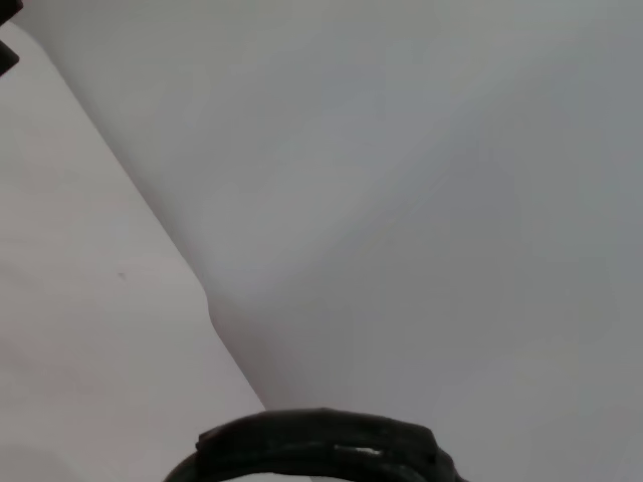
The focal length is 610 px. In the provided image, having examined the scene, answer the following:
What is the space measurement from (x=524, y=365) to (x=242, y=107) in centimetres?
34.3

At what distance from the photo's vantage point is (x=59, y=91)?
645 millimetres

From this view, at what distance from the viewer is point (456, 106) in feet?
1.607

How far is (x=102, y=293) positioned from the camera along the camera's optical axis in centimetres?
42.9

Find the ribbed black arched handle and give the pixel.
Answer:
(315, 447)

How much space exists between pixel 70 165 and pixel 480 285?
36.4 cm

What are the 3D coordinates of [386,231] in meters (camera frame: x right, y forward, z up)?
(0.047, 0.496, 0.009)

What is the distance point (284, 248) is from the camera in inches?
21.04

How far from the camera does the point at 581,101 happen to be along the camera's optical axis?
0.449 metres

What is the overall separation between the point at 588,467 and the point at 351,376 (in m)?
0.178

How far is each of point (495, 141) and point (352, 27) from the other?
0.174 meters

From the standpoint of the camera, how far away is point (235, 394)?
461 mm

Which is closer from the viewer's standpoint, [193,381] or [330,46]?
[193,381]

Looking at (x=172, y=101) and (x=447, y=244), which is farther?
(x=172, y=101)

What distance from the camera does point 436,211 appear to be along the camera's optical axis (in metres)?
0.481

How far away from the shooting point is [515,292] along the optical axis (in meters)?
0.443

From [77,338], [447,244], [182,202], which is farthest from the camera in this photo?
[182,202]

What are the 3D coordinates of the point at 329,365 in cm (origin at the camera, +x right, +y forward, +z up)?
(0.0, 49.6, -10.0)
